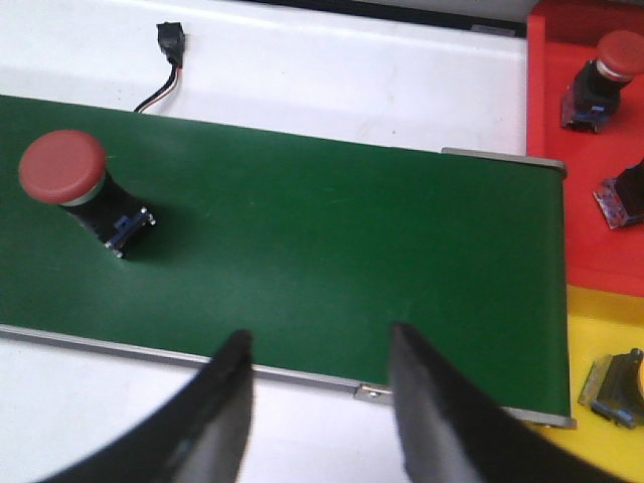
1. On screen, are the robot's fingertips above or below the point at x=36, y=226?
Below.
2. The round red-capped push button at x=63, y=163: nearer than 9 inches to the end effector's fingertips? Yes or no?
Yes.
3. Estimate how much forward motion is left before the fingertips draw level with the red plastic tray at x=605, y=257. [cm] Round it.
23
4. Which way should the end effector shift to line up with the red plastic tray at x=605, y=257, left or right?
right
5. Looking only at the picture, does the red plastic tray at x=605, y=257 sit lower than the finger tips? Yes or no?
No.
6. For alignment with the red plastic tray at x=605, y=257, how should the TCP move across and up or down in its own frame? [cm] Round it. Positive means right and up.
20, -7
